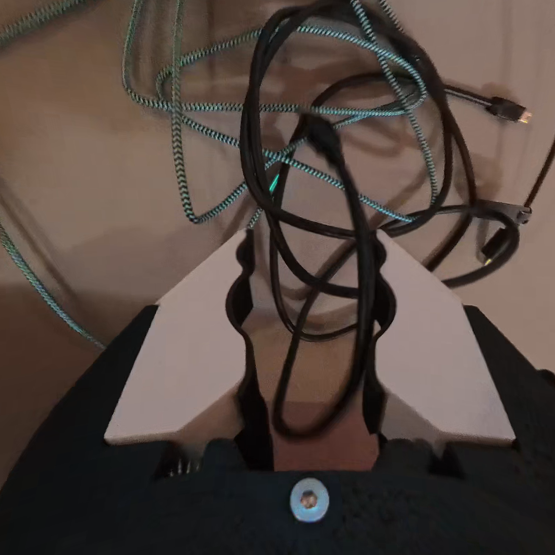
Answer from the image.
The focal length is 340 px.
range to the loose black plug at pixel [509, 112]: 21 cm.
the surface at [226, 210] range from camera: 21 cm.
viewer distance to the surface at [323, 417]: 25 cm.
